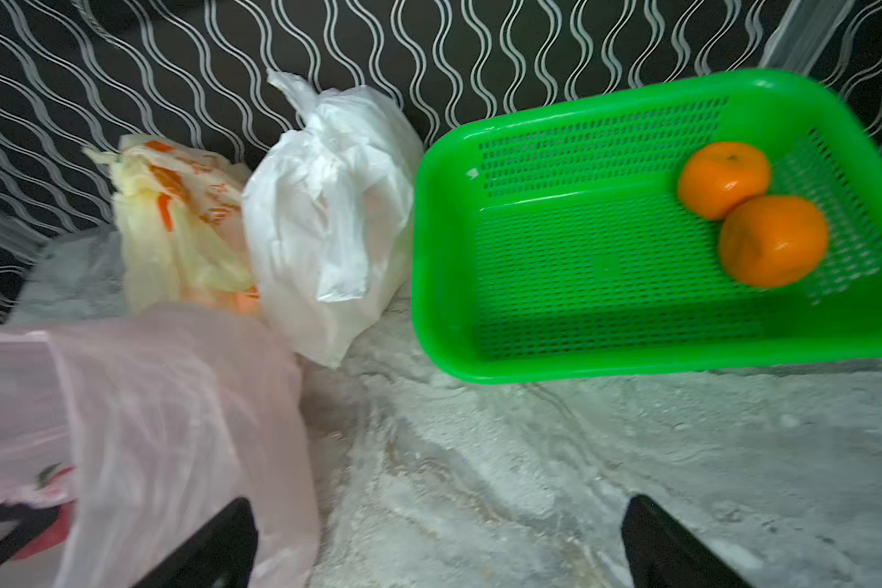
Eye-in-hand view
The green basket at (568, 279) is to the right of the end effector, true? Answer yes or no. Yes.
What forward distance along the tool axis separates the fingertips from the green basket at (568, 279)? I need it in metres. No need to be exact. 0.32
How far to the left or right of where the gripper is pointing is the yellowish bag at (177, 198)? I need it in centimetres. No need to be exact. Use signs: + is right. -26
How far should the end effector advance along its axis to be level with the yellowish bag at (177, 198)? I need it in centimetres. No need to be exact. 30
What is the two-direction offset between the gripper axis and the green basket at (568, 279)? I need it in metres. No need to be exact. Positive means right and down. [0.14, 0.07]
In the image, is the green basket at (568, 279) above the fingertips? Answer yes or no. Yes.
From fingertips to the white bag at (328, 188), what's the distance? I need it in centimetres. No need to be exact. 29
